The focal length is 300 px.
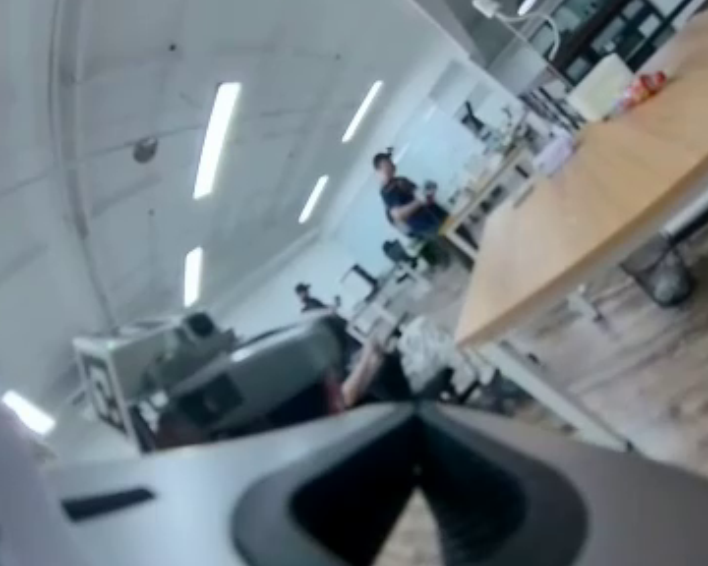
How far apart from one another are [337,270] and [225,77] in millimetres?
4282

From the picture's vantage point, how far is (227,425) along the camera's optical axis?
0.528 ft

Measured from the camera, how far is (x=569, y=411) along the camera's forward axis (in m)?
0.638

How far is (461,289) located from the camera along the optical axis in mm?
3325

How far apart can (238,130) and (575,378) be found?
4613mm

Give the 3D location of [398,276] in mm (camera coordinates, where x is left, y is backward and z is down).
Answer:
(-825, -5509, -127)

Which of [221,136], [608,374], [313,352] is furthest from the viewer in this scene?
[221,136]

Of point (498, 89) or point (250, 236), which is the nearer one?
point (498, 89)

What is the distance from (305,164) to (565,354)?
616.0 cm

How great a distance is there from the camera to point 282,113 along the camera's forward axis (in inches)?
166.58

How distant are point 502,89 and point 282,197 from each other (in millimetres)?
5017

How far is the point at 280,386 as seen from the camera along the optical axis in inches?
5.96

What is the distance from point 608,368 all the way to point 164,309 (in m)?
5.543

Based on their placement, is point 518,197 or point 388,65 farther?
point 388,65

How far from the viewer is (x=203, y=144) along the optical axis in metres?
2.364

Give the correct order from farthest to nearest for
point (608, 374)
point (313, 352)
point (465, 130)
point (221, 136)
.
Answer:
point (465, 130)
point (221, 136)
point (608, 374)
point (313, 352)

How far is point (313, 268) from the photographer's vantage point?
6381 millimetres

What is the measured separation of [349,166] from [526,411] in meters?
6.256

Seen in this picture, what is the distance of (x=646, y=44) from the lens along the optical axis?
59.0cm

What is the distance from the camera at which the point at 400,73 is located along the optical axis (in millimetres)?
5206

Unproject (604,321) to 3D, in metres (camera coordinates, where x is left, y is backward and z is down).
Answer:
(-1.140, -1.059, 0.203)

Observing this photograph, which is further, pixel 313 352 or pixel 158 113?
pixel 158 113

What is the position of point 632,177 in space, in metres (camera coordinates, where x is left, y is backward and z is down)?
(-0.497, -0.367, -0.188)
